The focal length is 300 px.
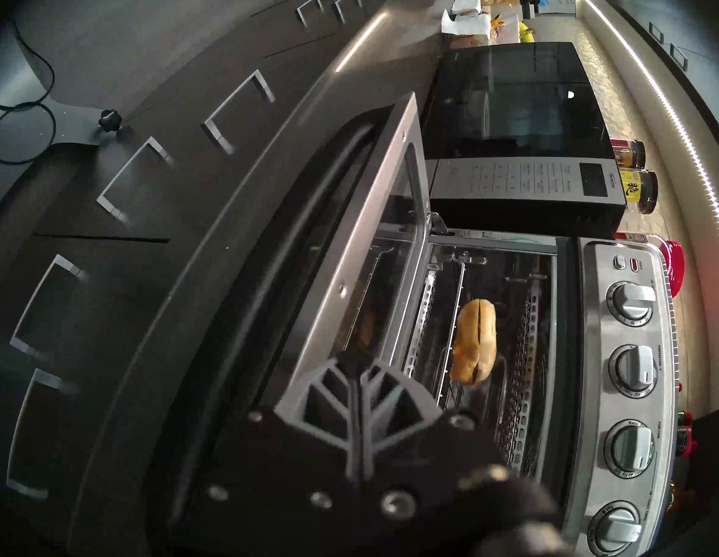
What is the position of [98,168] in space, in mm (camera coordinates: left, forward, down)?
(504, 482, -213)

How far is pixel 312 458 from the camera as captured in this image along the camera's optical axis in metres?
0.060

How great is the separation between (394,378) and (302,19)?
0.682 m

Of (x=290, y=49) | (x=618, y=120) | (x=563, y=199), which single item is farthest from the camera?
(x=618, y=120)

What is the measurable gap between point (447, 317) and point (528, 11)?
1.793 meters

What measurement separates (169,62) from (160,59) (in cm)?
3.6

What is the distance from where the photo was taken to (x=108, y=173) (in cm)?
42.1

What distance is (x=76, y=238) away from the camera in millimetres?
315

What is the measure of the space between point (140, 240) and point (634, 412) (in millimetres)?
452

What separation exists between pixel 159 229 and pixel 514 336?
0.372 meters

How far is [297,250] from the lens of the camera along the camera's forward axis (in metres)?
0.178

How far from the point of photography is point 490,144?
1.388 feet

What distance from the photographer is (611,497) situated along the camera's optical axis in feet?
0.592

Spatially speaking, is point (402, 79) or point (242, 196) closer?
point (242, 196)

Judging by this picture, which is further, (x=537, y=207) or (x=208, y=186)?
(x=537, y=207)

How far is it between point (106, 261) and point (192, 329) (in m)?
0.152

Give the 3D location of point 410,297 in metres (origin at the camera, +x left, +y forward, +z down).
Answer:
(-0.060, 0.346, 0.022)

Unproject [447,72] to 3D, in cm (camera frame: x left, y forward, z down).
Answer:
(-18.7, 57.8, -43.7)

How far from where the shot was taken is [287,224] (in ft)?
0.602

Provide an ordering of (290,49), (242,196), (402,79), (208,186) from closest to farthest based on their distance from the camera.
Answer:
1. (242,196)
2. (208,186)
3. (290,49)
4. (402,79)

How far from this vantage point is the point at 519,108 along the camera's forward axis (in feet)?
1.464

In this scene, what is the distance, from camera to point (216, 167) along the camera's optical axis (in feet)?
0.781

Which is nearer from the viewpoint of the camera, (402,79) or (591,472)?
(591,472)
